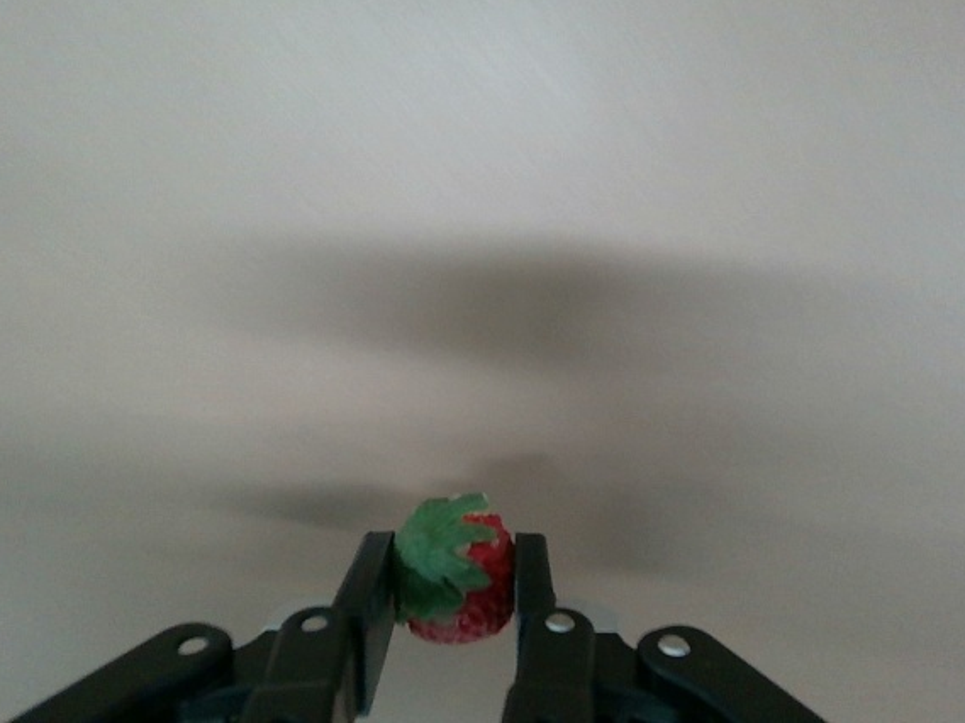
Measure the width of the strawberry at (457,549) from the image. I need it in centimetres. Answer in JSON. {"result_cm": 2.6}
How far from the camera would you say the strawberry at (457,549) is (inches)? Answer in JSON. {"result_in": 5.6}
